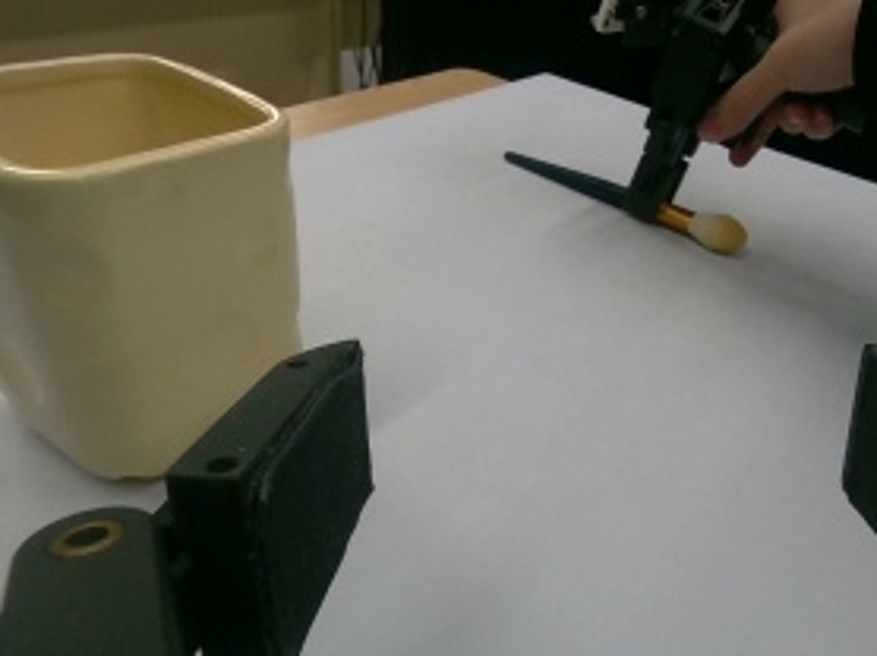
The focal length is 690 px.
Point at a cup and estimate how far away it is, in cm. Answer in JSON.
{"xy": [99, 184], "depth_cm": 16.5}
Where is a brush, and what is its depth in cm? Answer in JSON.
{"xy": [714, 228], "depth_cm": 42.2}
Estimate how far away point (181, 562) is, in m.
0.07
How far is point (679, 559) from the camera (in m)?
0.24
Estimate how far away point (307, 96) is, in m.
1.96
